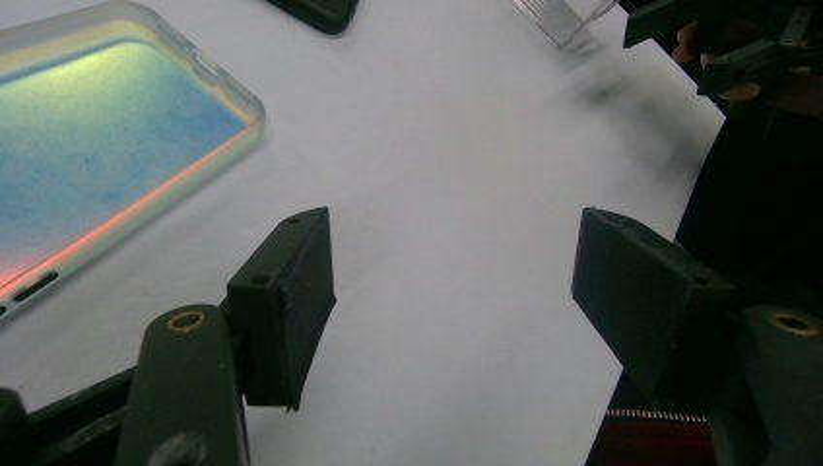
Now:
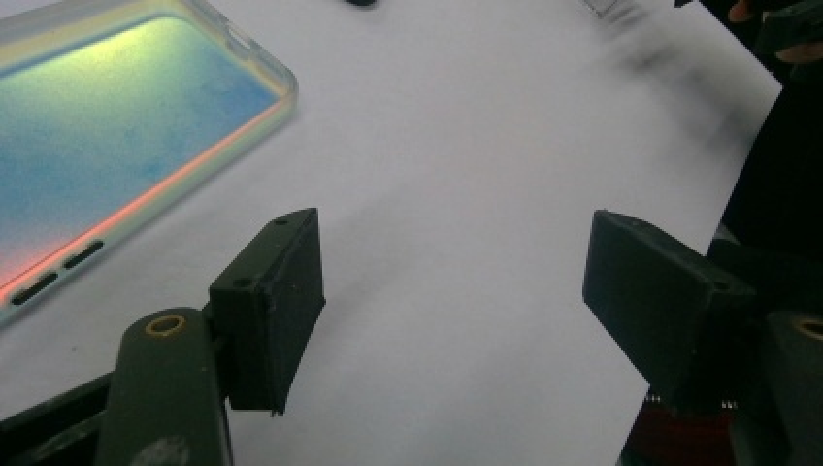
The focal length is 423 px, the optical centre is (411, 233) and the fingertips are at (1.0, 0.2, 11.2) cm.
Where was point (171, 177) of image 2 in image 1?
[134, 205]
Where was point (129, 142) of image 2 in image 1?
[88, 169]
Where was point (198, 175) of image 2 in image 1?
[162, 203]
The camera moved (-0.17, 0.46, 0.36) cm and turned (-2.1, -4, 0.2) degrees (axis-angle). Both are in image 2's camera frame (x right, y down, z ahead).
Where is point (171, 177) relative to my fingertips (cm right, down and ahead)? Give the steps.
Same point in image 1: (134, 205)
Lens distortion: small
Without the rotation = (134, 205) rotated by (2.1, 4, -0.2) degrees = (174, 192)
Disparity in y = 192 − 177 = 15 px
Pixels from centre = 192 − 233 = -41 px
Depth = (focal length × move down − pixels from centre × move ahead) / disparity = (423 × 0.46 − (-41) × 0.36) / 15 = (194.58 − (-14.76)) / 15 = 209.34 / 15 = 14.0 cm
Right of the camera = (x − centre x) × depth / focal length = (171 − 411) × 14.0 / 423 = -7.9 cm
Down from the camera = (y − centre y) × depth / focal length = (177 − 233) × 14.0 / 423 = -1.9 cm
Offset = (right, down, depth) − fingertips = (-7.9, -1.9, 14.0) − (1.0, 0.2, 11.2) = (-8.9, -2.1, 2.8) cm
If I closed now, would that point be between the fingertips? no
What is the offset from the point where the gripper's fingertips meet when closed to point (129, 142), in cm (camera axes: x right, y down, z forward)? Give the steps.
Same point in image 1: (88, 169)
Lens distortion: small
Without the rotation = (88, 169) rotated by (2.1, 4, -0.2) degrees = (130, 158)
Disparity in y = 158 − 142 = 16 px
Pixels from centre = 158 − 233 = -75 px
Depth = (focal length × move down − pixels from centre × move ahead) / disparity = (423 × 0.46 − (-75) × 0.36) / 16 = (194.58 − (-27)) / 16 = 221.58 / 16 = 13.8 cm
Right of the camera = (x − centre x) × depth / focal length = (129 − 411) × 13.8 / 423 = -9.2 cm
Down from the camera = (y − centre y) × depth / focal length = (142 − 233) × 13.8 / 423 = -3.0 cm
Offset = (right, down, depth) − fingertips = (-9.2, -3.0, 13.8) − (1.0, 0.2, 11.2) = (-10.2, -3.2, 2.6) cm
If I closed now, would that point be between the fingertips? no
